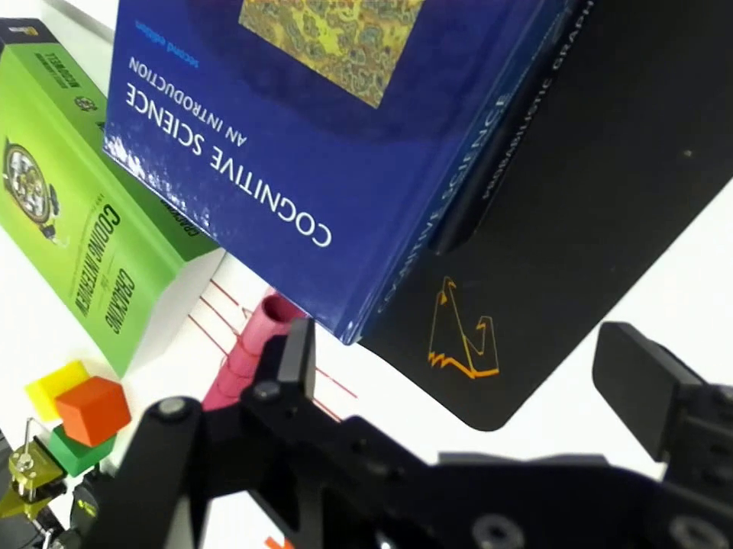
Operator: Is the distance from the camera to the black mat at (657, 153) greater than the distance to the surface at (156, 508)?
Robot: yes
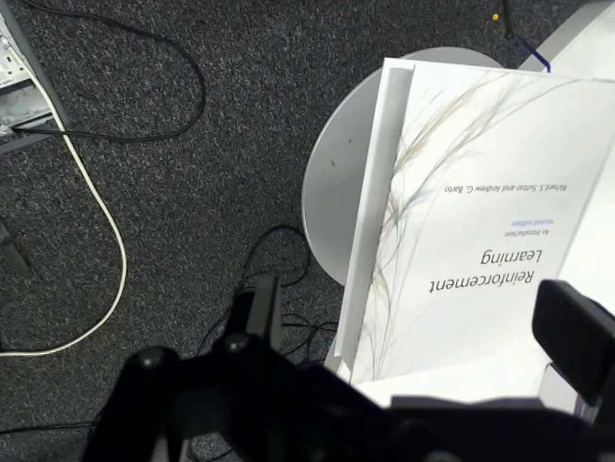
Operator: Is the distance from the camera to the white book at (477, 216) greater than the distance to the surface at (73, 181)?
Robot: no
